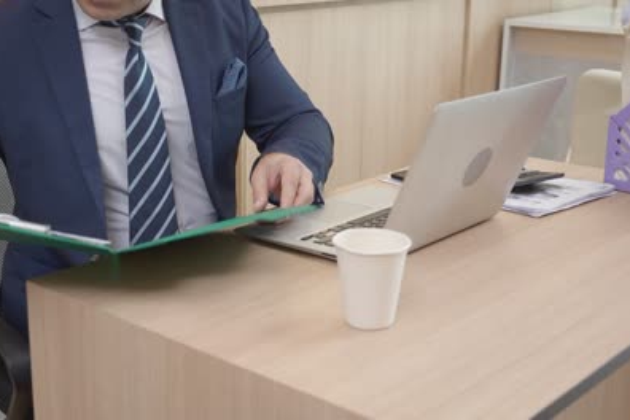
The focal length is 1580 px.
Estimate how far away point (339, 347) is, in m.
1.550
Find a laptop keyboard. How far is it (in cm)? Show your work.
Position in the image: (349, 225)
Opposite edges: (301, 239), (390, 212)
Size in the image = √((390 - 301)² + (239 - 212)²) = 93 px
Real size ≈ 11.3 cm
Depth = focal length · real size / size in the image = 1580 · 11.3 / 93 = 192.0 cm
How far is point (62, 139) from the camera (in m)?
1.942
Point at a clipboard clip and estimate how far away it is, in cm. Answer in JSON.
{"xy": [5, 220], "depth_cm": 154.4}
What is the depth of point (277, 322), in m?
1.612
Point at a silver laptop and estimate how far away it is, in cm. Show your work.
Position in the image: (436, 174)
Opposite edges: (264, 241), (563, 85)
Size in the image = √((563 - 264)² + (241 - 85)²) = 337 px
Real size ≈ 39.0 cm
Depth = focal length · real size / size in the image = 1580 · 39.0 / 337 = 182.8 cm
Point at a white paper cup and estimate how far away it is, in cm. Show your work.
Position in the image: (371, 276)
Opposite edges: (369, 328), (373, 229)
Size in the image = √((373 - 369)² + (328 - 229)²) = 99 px
Real size ≈ 9.9 cm
Depth = focal length · real size / size in the image = 1580 · 9.9 / 99 = 158.0 cm
